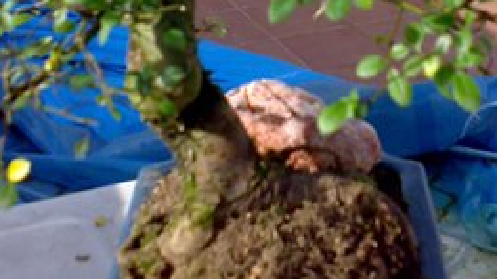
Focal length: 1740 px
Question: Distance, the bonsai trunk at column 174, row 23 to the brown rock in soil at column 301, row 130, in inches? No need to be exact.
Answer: 4 inches

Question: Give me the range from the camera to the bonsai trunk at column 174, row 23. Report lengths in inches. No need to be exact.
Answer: 30 inches

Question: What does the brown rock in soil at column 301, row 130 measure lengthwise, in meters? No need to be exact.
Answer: 0.08 meters

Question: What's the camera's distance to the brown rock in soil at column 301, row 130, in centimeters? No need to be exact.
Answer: 82 centimeters

